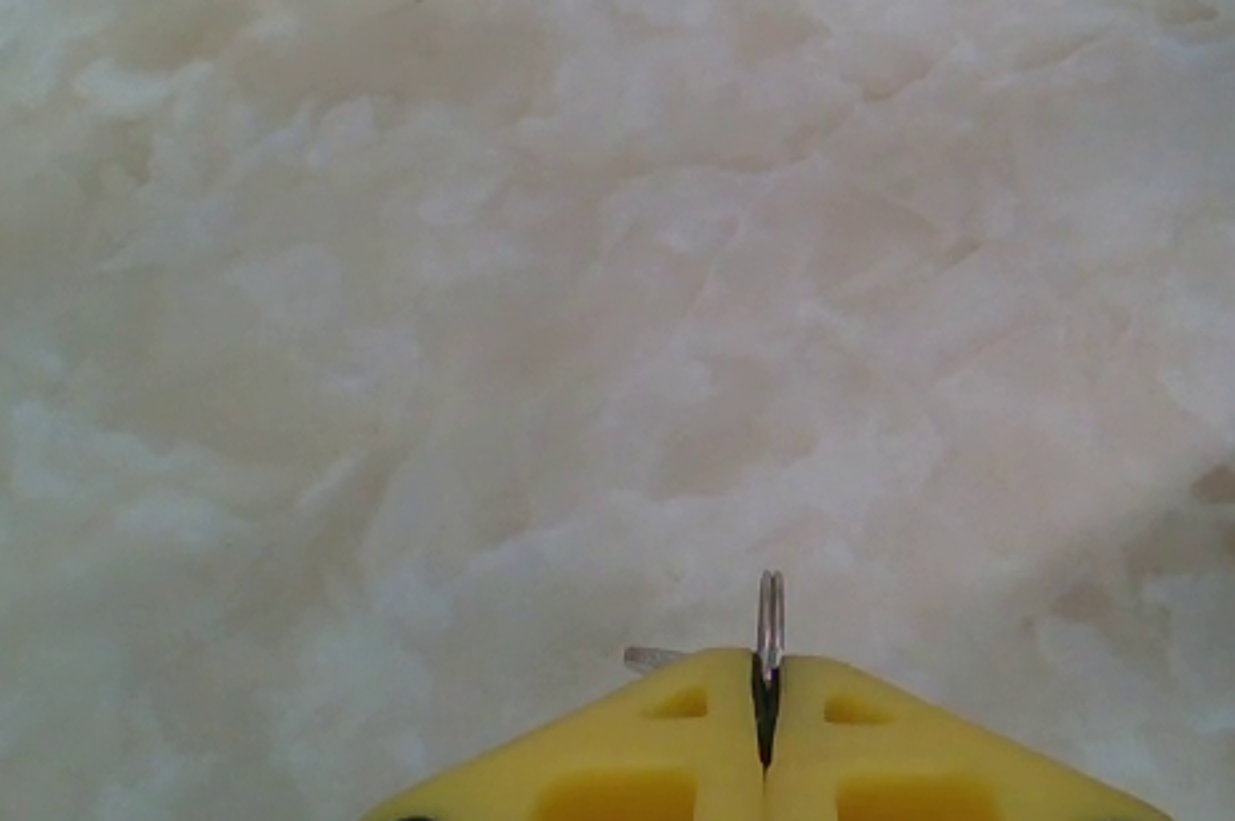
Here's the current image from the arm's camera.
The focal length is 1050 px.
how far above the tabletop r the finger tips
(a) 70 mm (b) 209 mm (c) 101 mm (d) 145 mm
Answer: (c)
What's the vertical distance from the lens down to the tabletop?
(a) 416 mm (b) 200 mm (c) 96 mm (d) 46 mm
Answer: (b)
